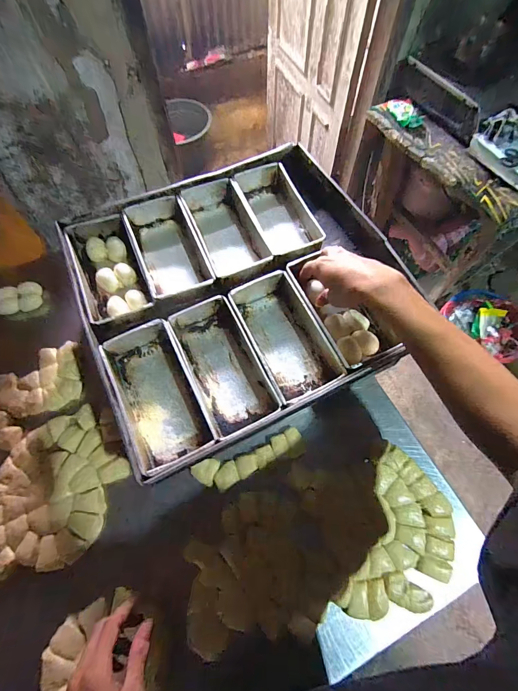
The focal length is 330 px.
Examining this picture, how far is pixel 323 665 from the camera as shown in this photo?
17.29 inches

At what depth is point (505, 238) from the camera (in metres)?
1.165

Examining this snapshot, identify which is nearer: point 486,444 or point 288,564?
point 486,444

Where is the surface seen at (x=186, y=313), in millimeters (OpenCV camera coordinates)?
(-114, -50, 513)

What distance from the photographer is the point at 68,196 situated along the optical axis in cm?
102.2

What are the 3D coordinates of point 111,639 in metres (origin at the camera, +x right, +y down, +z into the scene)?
(-0.158, 0.314, 0.349)

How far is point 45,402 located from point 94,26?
83.1 cm

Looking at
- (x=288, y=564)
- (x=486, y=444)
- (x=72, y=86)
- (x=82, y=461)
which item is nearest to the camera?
(x=486, y=444)

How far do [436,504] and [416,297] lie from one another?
340mm

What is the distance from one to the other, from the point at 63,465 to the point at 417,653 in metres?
0.581

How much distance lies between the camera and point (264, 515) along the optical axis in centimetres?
50.4

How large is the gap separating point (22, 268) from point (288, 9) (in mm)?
1657

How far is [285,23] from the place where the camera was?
5.032ft

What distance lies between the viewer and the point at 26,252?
776mm

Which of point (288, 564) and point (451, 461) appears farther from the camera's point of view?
point (451, 461)

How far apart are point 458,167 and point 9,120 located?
1.266 meters

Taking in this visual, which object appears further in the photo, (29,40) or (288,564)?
(29,40)

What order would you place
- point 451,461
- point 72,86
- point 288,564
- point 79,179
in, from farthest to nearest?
1. point 79,179
2. point 72,86
3. point 451,461
4. point 288,564

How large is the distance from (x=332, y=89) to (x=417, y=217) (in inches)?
25.68

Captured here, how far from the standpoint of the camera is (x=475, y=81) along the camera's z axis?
1046 mm

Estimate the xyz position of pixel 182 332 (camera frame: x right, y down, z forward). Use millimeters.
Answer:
(-122, -20, 520)

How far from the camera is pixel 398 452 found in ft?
1.756

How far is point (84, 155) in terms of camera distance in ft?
3.109
